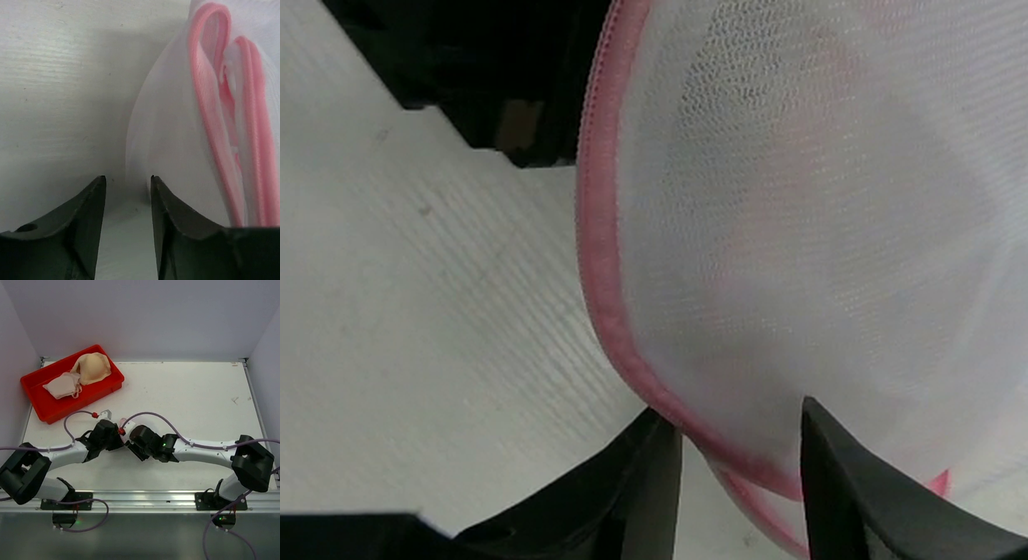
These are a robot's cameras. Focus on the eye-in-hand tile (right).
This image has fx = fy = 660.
For alignment with the laundry bag located at <895, 153>, the direction of travel is right.
The forward distance from the fingertips along the gripper's axis to the laundry bag located at <895, 153> is 48 millimetres.
